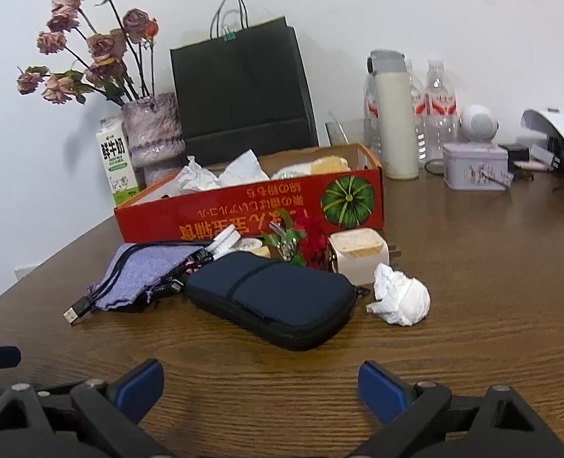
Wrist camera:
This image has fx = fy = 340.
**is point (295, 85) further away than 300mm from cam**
Yes

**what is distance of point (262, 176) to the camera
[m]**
Point (262, 176) sits about 0.579m away.

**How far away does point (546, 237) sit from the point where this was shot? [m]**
0.295m, roughly.

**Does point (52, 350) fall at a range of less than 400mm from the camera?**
Yes

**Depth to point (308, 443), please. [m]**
The camera is 0.140m from point (308, 443).

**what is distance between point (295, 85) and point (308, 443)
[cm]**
Roughly 56.9cm.

